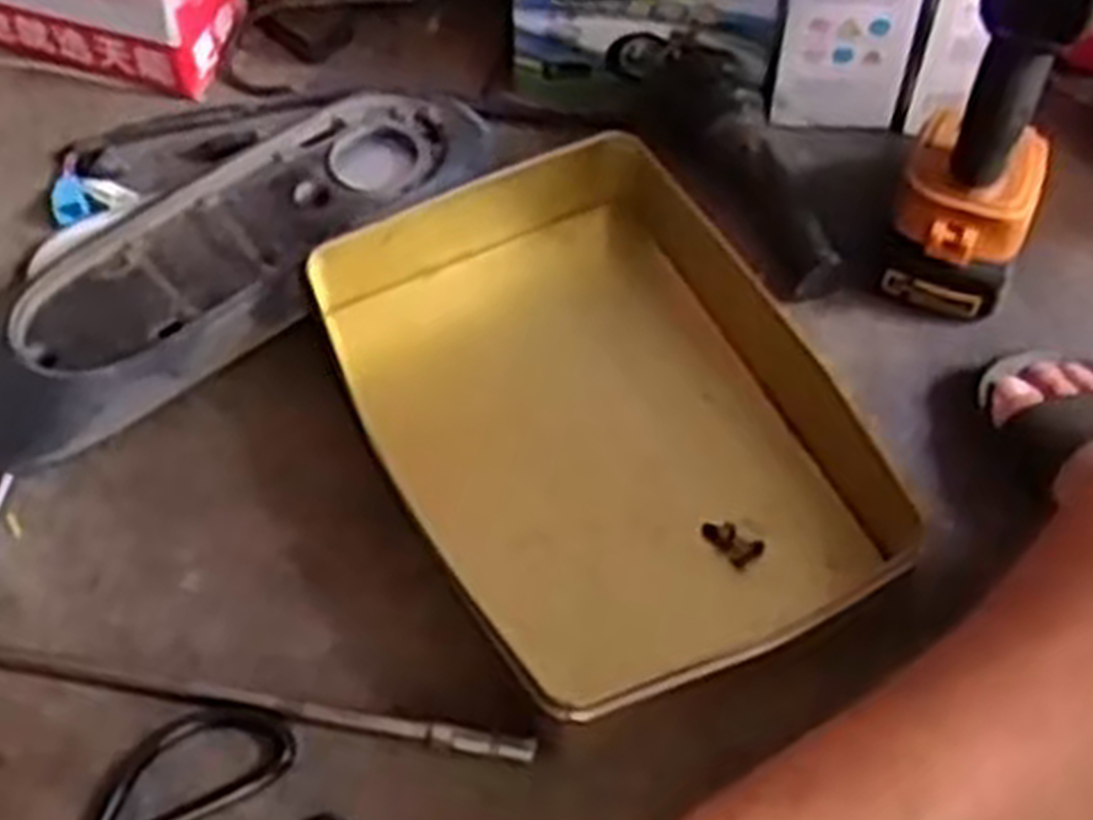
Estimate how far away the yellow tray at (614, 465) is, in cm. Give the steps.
Edge pixels: (462, 188), (754, 660)
True size ≈ 28.3 cm
Size in pixels = √((754 − 462)² + (660 − 188)²) = 555 px
Focal length ≈ 1520 px
Distance = focal length × true size / size in pixels = 1520 × 28.3 / 555 = 77.5 cm
